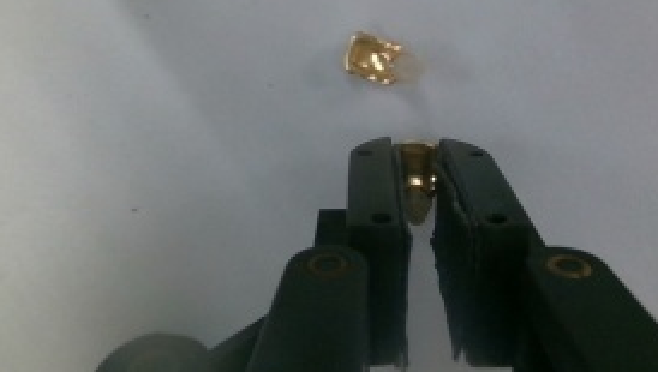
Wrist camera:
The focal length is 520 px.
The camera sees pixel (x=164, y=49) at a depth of 12.0 cm.
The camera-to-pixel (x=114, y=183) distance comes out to 12.7 cm.
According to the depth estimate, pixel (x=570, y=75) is 10.9 cm from the camera.
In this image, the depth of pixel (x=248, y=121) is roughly 12.0 cm.
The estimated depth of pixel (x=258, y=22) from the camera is 11.6 cm.
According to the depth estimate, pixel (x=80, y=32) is 12.1 cm from the camera.
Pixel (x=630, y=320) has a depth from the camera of 5.9 cm.
